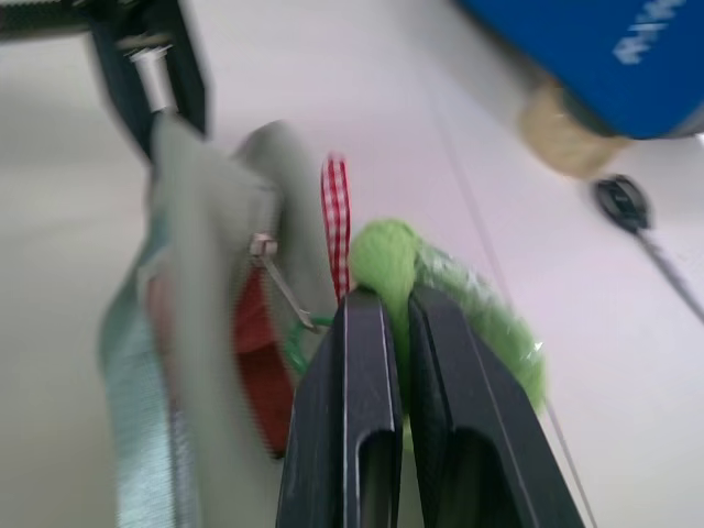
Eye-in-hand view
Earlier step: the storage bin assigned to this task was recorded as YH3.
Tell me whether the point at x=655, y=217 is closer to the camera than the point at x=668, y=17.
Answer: no
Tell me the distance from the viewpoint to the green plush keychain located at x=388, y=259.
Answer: around 0.084 metres
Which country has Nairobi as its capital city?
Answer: Kenya
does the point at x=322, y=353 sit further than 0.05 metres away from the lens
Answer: yes
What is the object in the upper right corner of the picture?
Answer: A blue object with white lettering
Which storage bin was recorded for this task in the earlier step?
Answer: The storage bin recorded for this task was YH3.
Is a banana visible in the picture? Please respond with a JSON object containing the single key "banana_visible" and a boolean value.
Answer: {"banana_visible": false}
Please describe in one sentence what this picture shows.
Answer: Dark gripper jaws hold a fuzzy green item beside a grey zippered pouch on a pale surface, with a second gripper at the pouch and other objects nearby.
